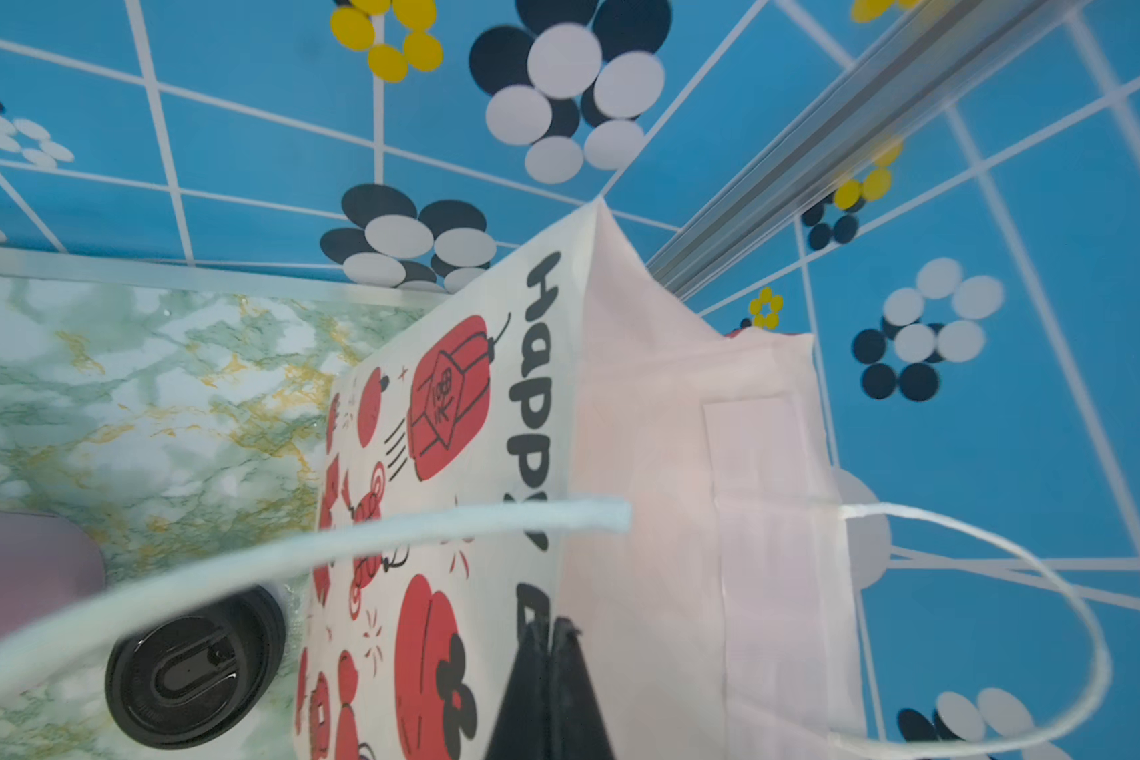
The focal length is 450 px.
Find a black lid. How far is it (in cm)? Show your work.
Pixel: (188, 674)
Endpoints: (178, 618), (223, 731)
Size in the image = √((223 − 178)² + (731 − 618)²) = 122 px
True size ≈ 7.1 cm
Depth = focal length × true size / size in the image = 450 × 7.1 / 122 = 26.2 cm
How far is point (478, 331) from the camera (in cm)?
13.6
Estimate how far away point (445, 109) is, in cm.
28.7
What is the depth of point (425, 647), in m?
0.13
